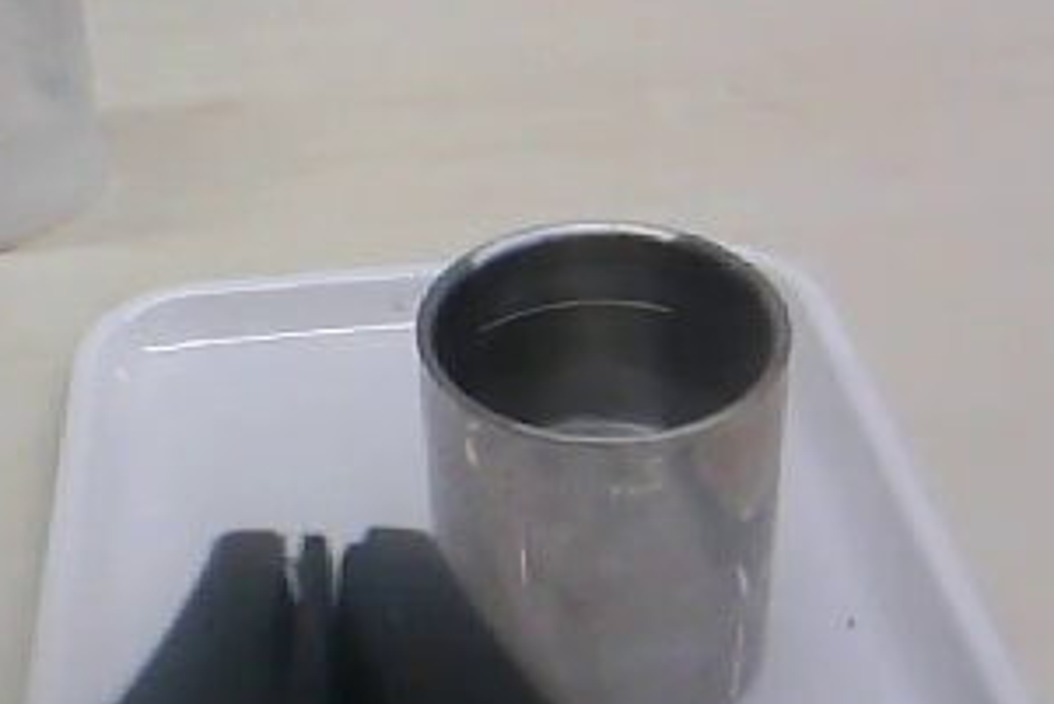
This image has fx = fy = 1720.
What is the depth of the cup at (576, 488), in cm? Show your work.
True size ≈ 6.4 cm
Edge pixels: (432, 488), (775, 488)
Apparent size = 775 - 432 = 343 px
Depth = focal length × true size / apparent size = 1720 × 6.4 / 343 = 32.1 cm
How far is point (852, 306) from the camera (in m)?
0.454
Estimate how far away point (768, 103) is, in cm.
55.0
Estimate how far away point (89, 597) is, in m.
0.380
